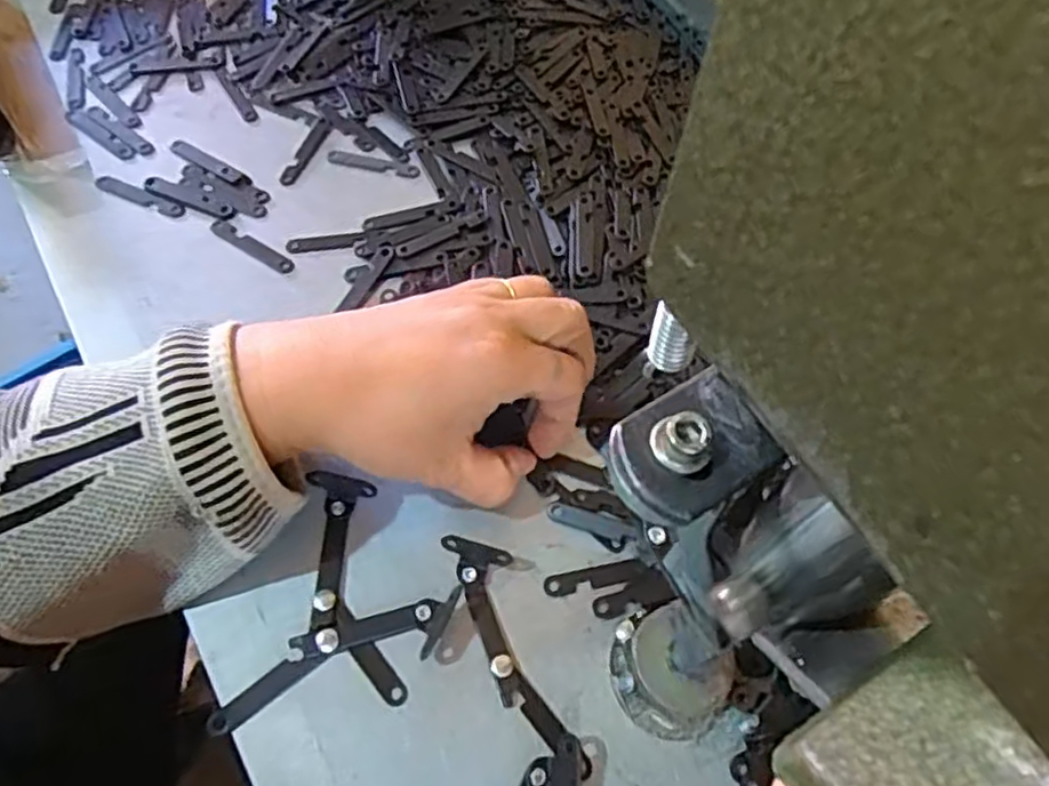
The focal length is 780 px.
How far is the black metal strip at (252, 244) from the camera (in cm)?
39.8
